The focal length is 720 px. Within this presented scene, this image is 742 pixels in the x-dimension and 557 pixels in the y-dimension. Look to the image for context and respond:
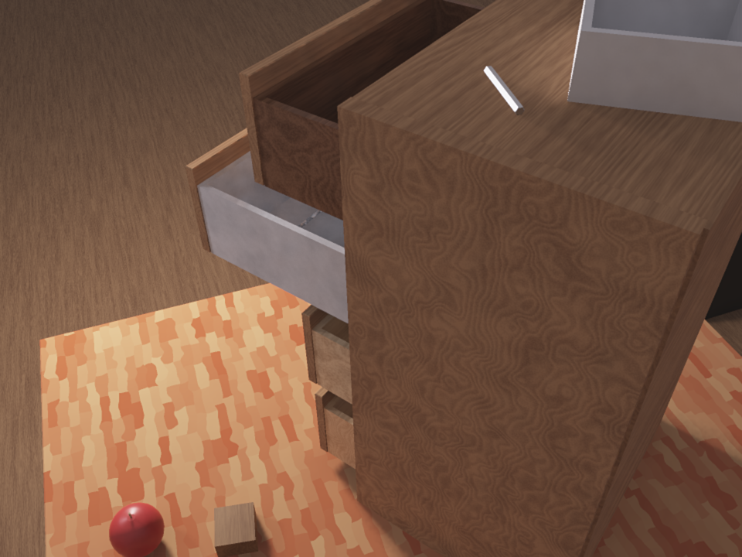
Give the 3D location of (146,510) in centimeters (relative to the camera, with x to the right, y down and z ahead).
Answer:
(-28.1, 29.0, 90.1)

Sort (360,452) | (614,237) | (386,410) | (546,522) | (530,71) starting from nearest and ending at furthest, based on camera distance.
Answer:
(614,237), (530,71), (546,522), (386,410), (360,452)

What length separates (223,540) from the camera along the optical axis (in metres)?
0.899

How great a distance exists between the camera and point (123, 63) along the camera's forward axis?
3.814m

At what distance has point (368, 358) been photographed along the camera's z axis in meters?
0.754

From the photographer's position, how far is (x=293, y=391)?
3.638 ft

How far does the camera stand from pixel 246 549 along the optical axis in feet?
2.989

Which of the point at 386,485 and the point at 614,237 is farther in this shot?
the point at 386,485

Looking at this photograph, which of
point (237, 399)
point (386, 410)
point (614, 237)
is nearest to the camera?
point (614, 237)

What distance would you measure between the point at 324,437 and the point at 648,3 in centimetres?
65.4

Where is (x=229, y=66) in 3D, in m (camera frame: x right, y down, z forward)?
(-0.739, -1.107, 3.770)

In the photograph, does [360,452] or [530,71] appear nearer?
[530,71]

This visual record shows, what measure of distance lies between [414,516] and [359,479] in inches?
3.34

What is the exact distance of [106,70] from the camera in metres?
3.757

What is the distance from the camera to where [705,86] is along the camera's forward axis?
1.760ft

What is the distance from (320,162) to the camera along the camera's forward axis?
668 mm

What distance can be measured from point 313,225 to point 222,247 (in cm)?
12.2

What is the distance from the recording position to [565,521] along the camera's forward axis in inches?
27.83

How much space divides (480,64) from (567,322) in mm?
236

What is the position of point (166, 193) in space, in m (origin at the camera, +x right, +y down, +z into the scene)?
(-0.835, -0.349, 2.940)

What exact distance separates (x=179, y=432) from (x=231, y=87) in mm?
2842

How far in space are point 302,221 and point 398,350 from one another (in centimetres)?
28.1

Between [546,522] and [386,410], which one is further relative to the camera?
[386,410]
